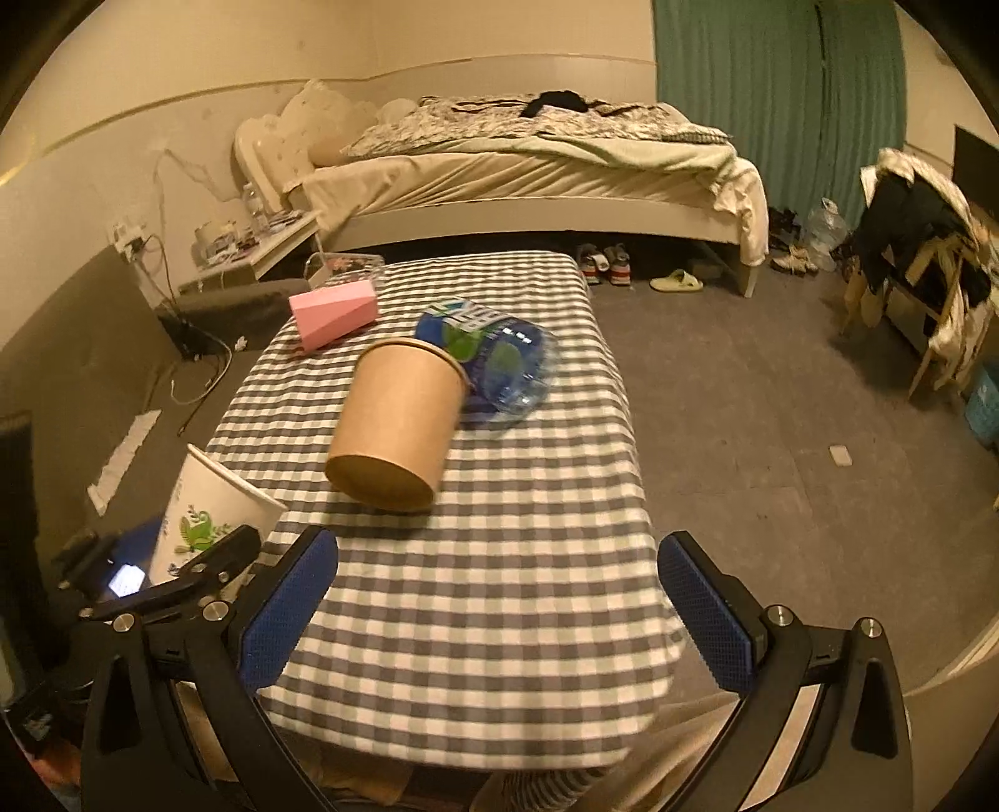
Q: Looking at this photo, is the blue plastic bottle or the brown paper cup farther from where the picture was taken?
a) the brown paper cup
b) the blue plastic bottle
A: b
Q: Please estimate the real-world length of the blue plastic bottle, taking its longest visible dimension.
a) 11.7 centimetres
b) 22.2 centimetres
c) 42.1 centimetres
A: a
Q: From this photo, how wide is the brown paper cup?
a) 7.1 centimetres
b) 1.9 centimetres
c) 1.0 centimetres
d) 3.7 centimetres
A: a
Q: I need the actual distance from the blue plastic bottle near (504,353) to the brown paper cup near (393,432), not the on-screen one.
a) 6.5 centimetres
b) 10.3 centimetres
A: b
